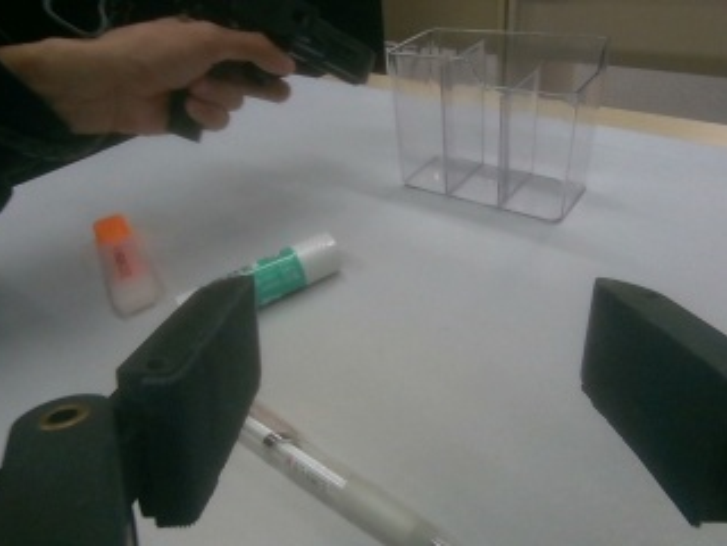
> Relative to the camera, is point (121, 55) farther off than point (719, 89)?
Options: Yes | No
No
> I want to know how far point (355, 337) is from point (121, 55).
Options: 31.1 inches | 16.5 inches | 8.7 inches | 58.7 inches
8.7 inches
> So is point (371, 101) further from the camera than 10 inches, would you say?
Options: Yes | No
Yes
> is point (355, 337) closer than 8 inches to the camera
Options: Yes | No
No
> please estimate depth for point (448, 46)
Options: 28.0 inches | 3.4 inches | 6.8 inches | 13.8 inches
13.8 inches
